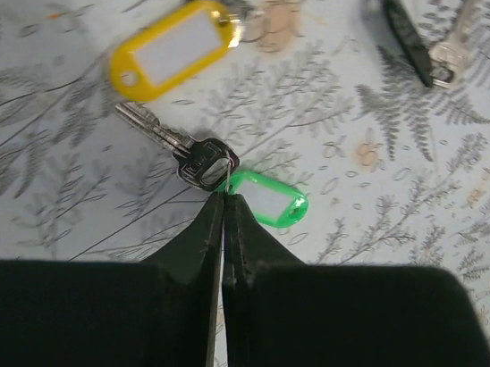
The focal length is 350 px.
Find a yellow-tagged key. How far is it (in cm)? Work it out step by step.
Pixel: (162, 56)
Endpoints: (114, 86), (231, 14)
Apparent size = √((231 − 114)² + (86 − 14)²) = 137 px
Physical size ≈ 4.9 cm
Depth = focal length × physical size ÷ apparent size = 350 × 4.9 ÷ 137 = 12.5 cm
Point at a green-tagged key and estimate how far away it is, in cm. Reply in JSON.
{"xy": [277, 205], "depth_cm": 16.1}
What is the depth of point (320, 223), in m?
0.18
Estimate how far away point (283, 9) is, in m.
0.13
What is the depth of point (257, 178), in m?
0.15
